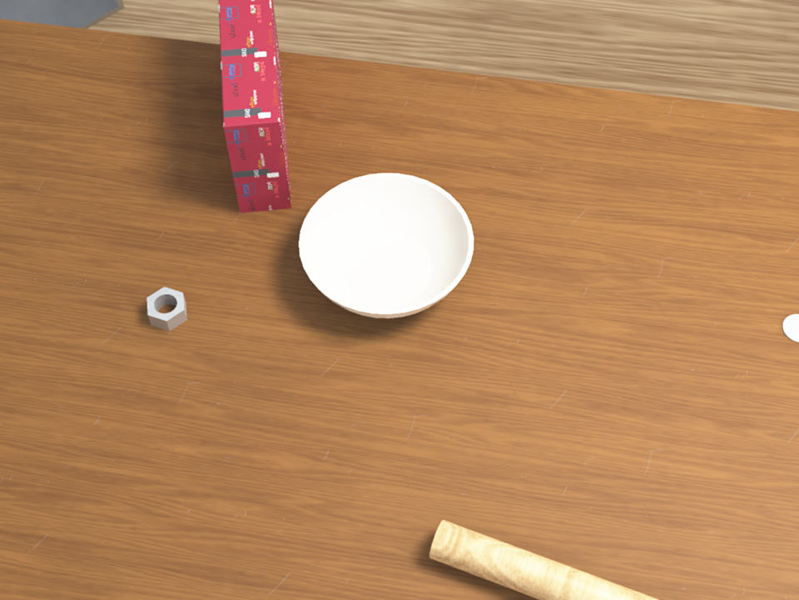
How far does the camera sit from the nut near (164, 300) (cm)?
87.2 centimeters.
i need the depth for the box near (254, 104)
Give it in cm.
85.2 centimeters.
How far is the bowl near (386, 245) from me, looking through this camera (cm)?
90.0 centimeters.
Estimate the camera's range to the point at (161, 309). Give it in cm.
87.5 centimeters.
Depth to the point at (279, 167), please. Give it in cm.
88.3 centimeters.
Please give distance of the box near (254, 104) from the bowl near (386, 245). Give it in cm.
14.2 centimeters.
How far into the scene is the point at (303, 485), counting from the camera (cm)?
79.7 centimeters.
